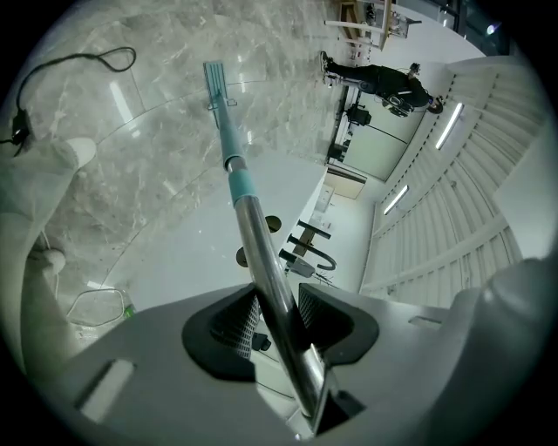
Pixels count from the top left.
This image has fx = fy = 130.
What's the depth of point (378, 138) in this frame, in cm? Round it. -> 353 cm
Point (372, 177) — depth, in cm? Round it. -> 457 cm
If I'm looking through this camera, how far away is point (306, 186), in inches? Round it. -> 33 in
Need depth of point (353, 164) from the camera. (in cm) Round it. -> 470 cm
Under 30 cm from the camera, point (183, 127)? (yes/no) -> no
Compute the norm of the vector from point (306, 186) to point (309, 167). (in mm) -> 235 mm
